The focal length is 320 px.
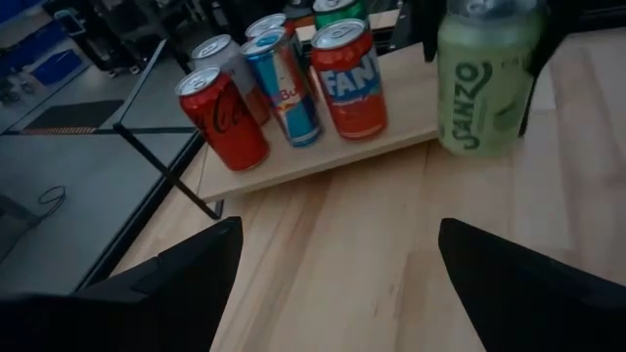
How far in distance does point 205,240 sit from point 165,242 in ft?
1.34

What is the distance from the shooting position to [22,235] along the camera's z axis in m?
2.20

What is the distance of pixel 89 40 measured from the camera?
348.9cm

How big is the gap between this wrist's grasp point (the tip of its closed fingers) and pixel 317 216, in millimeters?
278

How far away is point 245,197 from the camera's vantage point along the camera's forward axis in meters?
0.45

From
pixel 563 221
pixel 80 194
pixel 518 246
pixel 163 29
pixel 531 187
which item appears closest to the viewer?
pixel 518 246

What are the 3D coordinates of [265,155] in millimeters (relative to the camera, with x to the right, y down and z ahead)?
(-64, -30, 410)

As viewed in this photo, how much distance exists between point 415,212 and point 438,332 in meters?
0.12

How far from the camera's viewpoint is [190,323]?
0.07 meters

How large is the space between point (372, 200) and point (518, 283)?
305 millimetres

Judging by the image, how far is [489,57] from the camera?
7.66 inches

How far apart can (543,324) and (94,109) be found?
13.863 feet

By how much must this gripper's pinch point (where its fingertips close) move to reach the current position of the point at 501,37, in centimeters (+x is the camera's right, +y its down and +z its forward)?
(10.1, -10.3, 7.8)

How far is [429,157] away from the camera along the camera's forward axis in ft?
1.28

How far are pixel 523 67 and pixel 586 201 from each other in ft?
0.60

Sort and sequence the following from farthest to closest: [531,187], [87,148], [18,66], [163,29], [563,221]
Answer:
1. [18,66]
2. [163,29]
3. [87,148]
4. [531,187]
5. [563,221]

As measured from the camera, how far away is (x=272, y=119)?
46.4cm

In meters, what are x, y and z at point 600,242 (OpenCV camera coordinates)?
(0.246, 0.054, 0.270)

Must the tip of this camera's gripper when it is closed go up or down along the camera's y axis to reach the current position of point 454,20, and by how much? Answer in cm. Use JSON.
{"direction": "up", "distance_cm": 12.0}

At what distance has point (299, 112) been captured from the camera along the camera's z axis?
0.37 meters

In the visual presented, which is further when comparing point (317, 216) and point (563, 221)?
point (317, 216)

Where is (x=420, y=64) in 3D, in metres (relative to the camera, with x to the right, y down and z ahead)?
(0.150, -0.163, 0.449)

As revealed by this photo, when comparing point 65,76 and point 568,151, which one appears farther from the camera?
point 65,76

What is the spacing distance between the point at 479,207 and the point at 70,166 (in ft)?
10.72

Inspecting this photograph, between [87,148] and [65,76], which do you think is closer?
[87,148]

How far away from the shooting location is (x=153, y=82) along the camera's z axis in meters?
3.37

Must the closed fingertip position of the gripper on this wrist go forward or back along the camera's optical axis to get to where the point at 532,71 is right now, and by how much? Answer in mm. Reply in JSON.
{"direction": "forward", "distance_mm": 92}
